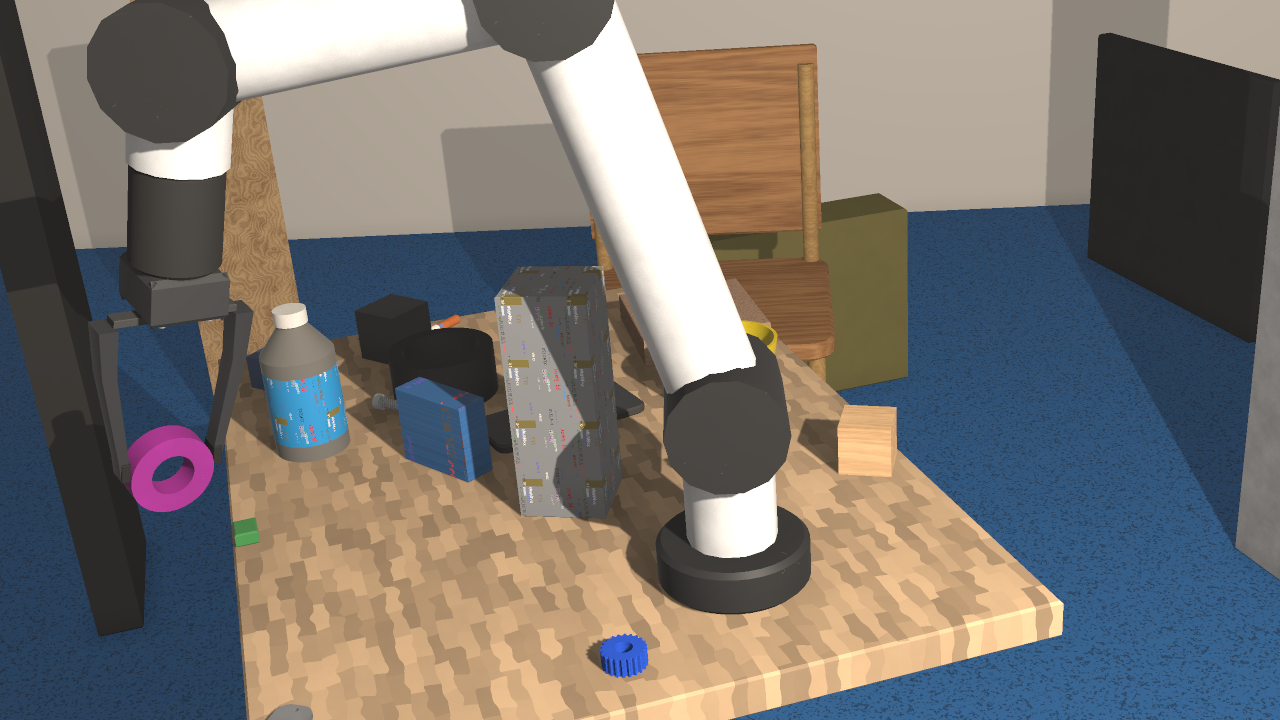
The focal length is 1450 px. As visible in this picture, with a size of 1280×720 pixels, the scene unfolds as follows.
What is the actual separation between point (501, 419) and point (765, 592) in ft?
1.319

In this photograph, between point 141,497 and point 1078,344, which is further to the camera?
point 1078,344

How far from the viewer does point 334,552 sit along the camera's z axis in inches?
45.81

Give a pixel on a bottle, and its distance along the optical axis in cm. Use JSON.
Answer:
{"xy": [303, 388], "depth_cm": 128.9}

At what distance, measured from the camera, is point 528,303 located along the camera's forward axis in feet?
3.655

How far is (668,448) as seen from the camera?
994mm

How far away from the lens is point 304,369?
4.211 feet

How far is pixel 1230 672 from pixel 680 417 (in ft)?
5.051

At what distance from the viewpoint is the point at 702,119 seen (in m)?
2.559

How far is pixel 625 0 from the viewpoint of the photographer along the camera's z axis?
13.555ft

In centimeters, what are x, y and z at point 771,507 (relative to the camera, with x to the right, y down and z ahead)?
(9.5, 10.7, 104.6)

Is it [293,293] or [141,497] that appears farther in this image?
[293,293]

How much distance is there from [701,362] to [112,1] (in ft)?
12.467

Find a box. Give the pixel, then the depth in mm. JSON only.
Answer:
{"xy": [444, 428], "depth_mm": 1250}

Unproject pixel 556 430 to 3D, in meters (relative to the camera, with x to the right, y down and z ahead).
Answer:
(-0.067, 0.056, 1.155)

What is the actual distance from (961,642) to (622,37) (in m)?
0.474

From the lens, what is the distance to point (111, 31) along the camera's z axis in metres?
0.874

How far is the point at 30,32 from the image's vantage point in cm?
432.5

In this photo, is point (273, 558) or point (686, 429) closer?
point (686, 429)
